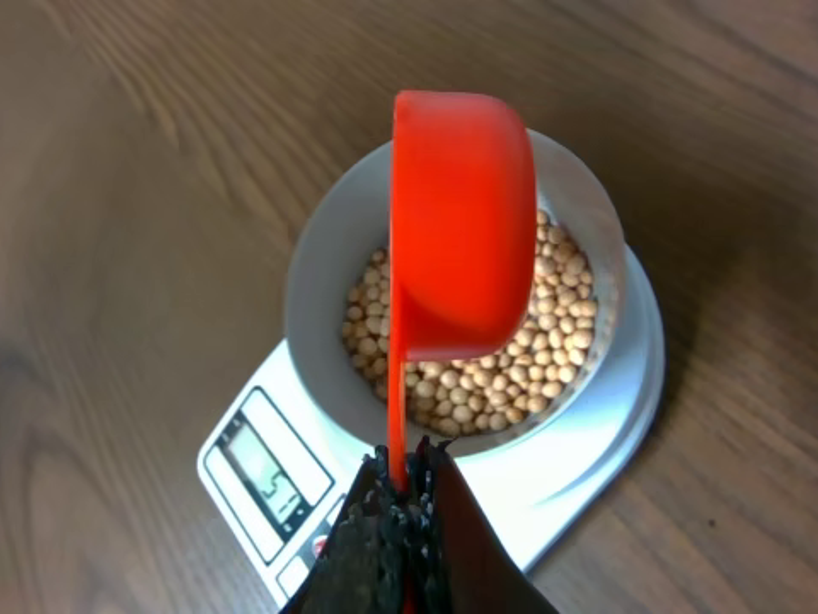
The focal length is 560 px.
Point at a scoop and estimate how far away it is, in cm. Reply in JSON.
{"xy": [462, 188], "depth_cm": 11.0}
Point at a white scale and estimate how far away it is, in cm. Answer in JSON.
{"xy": [278, 461], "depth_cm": 26.5}
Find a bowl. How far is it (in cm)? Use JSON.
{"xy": [346, 232], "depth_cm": 22.5}
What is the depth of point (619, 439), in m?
0.195
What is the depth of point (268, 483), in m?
0.268
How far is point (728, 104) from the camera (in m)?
0.242
